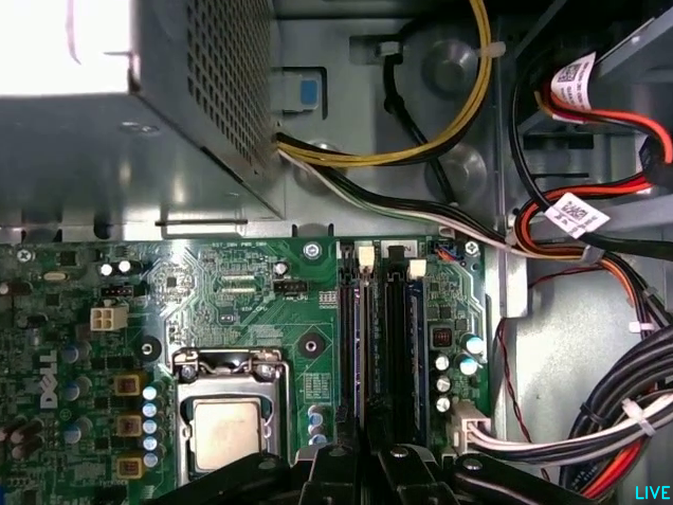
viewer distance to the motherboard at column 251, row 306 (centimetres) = 19
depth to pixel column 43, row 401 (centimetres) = 19
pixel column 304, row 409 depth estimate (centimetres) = 19
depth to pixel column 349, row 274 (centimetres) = 18
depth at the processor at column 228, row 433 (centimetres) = 18
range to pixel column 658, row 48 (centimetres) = 12
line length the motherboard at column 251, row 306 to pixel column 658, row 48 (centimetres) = 17
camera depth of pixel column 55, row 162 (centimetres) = 8
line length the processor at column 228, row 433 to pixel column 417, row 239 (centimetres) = 12
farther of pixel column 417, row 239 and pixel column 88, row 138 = pixel column 417, row 239
